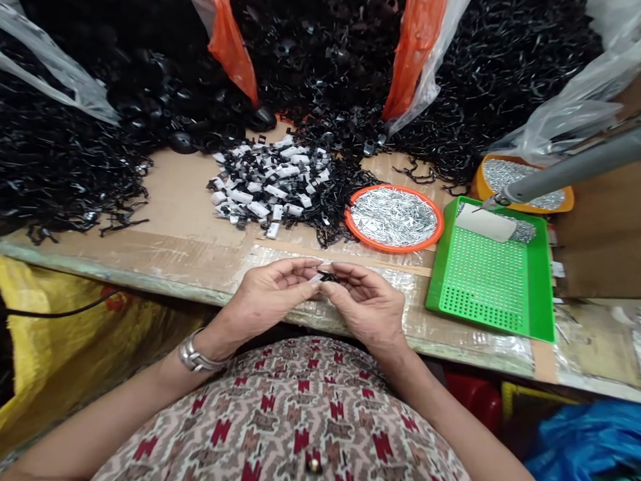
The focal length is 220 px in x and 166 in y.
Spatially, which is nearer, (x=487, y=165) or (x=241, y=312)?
(x=241, y=312)

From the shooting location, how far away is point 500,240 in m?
0.368

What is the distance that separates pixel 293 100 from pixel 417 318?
0.580 meters

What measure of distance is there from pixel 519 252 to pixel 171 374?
1.671 ft

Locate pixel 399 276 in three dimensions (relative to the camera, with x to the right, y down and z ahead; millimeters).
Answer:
(117, 71, 329)

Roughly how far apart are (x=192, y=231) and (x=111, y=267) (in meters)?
0.118

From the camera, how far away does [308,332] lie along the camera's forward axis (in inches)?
14.72

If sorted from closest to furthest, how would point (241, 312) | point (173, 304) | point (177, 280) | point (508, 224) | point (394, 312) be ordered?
1. point (241, 312)
2. point (394, 312)
3. point (177, 280)
4. point (508, 224)
5. point (173, 304)

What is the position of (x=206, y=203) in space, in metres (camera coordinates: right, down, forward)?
(-0.186, -0.080, 0.341)

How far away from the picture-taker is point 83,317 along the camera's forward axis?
0.947ft

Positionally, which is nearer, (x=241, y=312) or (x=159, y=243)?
(x=241, y=312)

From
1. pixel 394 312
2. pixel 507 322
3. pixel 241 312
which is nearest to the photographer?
pixel 241 312

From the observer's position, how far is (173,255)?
0.301 metres

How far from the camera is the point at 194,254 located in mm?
307

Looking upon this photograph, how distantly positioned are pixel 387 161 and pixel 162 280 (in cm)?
46.6

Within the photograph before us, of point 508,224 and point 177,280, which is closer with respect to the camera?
point 177,280

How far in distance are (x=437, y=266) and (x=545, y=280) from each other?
148mm

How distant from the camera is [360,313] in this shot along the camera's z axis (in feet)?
0.753

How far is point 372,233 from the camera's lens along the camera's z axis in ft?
1.118

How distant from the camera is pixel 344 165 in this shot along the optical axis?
0.393m

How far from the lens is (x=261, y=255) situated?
0.318 meters

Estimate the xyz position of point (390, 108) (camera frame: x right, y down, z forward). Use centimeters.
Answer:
(12.3, -30.9, 37.9)

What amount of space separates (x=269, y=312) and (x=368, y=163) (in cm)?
38.6
